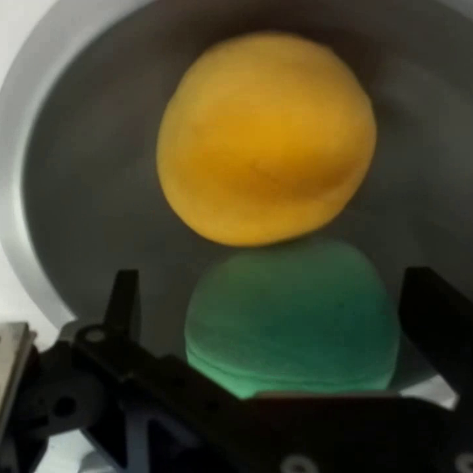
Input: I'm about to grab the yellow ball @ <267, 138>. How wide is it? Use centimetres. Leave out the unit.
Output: 5.6
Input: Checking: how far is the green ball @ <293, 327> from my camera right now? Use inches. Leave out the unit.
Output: 5.2
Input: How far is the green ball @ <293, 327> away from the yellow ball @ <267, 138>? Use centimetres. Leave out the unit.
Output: 5.2
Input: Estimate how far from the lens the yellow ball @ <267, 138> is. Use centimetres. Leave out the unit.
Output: 11.7
